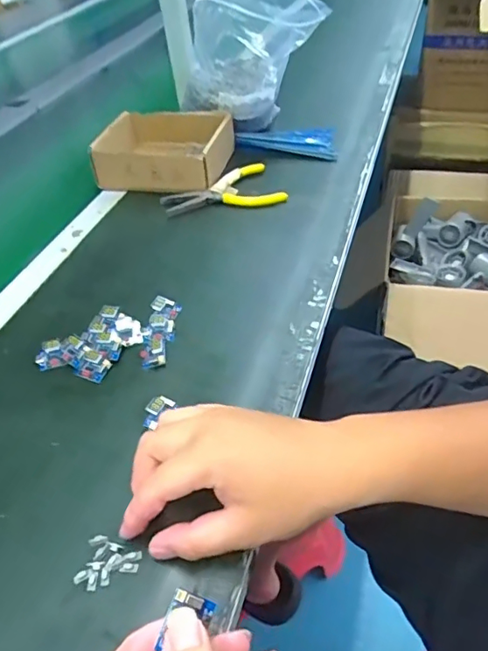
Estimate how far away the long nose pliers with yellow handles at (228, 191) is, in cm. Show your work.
Edges: (167, 214), (285, 191)
Actual size ≈ 15.4 cm
Apparent size = √((285 - 167)² + (214 - 191)²) = 120 px
Focal length ≈ 520 px
Distance = focal length × actual size / apparent size = 520 × 15.4 / 120 = 66.7 cm
